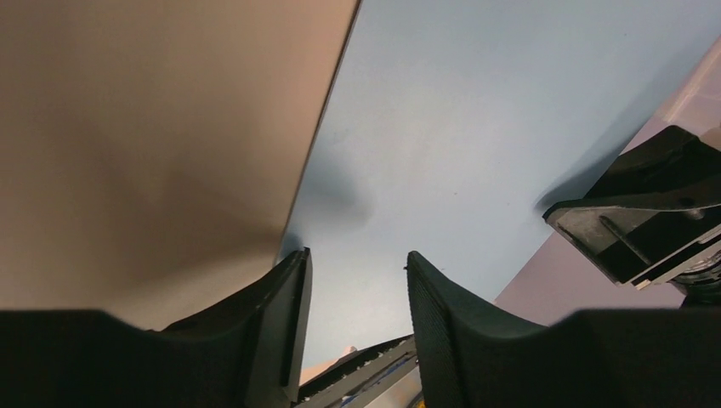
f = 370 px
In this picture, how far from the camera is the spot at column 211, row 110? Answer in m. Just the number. 0.090
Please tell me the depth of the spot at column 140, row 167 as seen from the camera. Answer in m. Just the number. 0.088
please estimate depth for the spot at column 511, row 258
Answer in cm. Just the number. 28.6
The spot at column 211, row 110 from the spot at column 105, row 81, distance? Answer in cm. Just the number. 2.2
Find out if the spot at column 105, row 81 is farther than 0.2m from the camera No.
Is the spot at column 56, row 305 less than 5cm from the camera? No.
